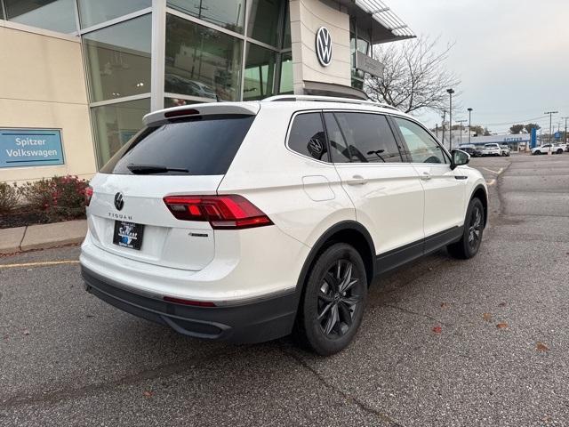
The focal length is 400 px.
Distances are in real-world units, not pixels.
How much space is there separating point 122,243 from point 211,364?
108 cm

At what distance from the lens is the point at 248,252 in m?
2.24

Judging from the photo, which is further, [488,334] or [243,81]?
[243,81]

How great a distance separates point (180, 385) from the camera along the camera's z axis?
2.65 m

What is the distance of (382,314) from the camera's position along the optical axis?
3.64 meters

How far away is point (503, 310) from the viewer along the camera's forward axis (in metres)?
3.64

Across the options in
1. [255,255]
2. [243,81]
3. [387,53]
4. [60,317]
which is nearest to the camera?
[255,255]

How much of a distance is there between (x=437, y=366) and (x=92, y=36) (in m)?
11.9

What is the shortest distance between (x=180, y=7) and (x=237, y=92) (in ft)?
9.68

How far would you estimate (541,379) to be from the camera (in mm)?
2572

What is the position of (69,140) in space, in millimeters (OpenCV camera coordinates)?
(-5829, -1967, 10812)

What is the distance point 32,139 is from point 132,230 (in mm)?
9393

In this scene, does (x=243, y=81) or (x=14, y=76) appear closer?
(x=14, y=76)

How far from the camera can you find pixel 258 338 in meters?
2.40

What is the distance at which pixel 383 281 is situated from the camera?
14.8 feet

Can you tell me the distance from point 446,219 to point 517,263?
4.68 feet

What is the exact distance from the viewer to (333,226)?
2.76 m

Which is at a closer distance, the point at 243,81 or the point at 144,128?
the point at 144,128

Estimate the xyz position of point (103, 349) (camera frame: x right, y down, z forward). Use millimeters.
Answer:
(-1427, 1069, 3141)

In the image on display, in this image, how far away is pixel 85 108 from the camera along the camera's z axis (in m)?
11.2

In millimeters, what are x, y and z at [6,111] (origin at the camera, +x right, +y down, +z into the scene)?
(-6681, -2448, 9578)

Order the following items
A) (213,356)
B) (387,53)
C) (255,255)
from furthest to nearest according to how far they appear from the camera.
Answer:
(387,53)
(213,356)
(255,255)

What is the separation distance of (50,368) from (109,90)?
32.1 feet
